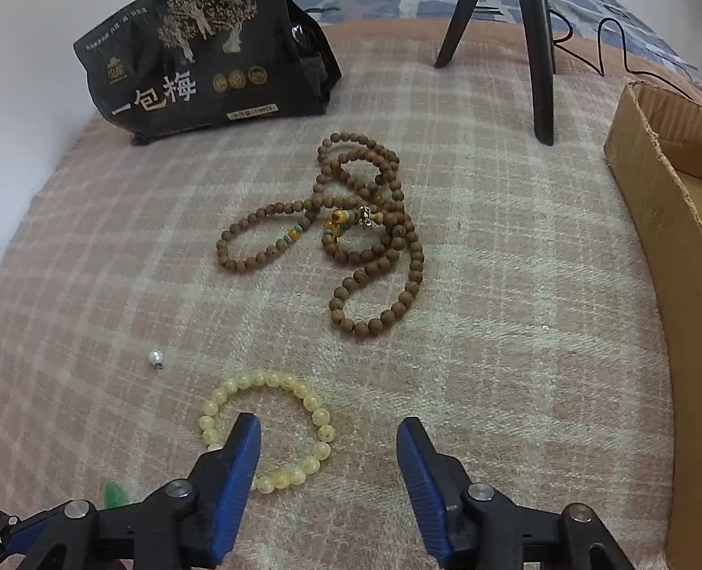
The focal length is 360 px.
Q1. Can you tell if the spot at column 546, row 80 is closer to the camera than the spot at column 483, row 270?
A1. no

Q2. Would you say the spot at column 112, row 350 is behind the spot at column 207, row 181, depth-wise, from the camera's view?
A2. no

Q3. camera to the spot at column 187, row 435 distance pls
Report lengths in cm. Leave out the unit.
A3. 15.0

Q4. What distance is the spot at column 336, row 331 from the camera at? Report lengths in cm. Leave out the unit.
A4. 16.2

Q5. Distance of the spot at column 267, row 211 from camera < 15 cm?
A5. no

Q6. If you measured straight from the spot at column 187, row 435 to the spot at column 267, row 211 with a ruler, what would you get? Report lengths in cm. Leave out the unit.
A6. 13.4

